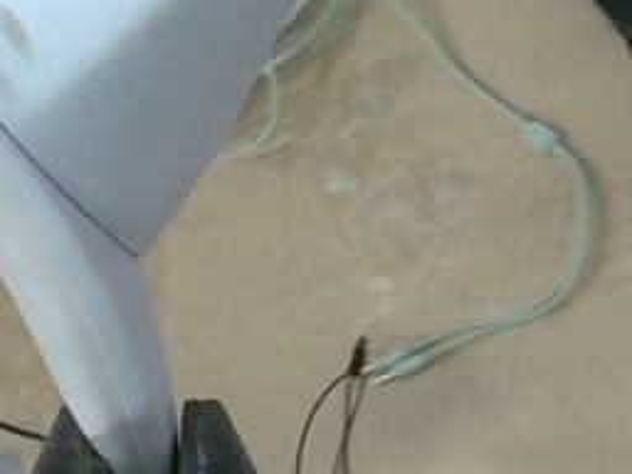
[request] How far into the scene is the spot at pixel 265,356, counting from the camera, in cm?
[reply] 67.9cm or so.
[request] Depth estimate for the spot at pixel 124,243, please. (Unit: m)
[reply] It's roughly 0.113m from the lens.
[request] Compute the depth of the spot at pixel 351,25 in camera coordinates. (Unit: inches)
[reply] I'd say 27.3in.
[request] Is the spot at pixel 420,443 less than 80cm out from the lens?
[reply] yes
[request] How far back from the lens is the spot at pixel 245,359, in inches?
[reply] 27.0in, roughly.
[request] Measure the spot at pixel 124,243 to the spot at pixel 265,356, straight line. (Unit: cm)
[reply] Estimated: 57.1cm.
